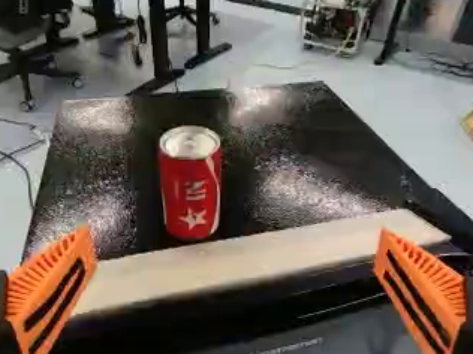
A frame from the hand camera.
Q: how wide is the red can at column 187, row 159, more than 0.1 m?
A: no
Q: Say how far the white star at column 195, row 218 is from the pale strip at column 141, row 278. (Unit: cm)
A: 7.3 cm
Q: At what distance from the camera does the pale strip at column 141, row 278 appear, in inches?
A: 12.8 in
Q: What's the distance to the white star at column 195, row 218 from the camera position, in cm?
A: 35.1 cm
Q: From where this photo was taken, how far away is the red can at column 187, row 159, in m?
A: 0.313 m
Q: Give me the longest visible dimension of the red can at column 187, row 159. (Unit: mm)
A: 115 mm
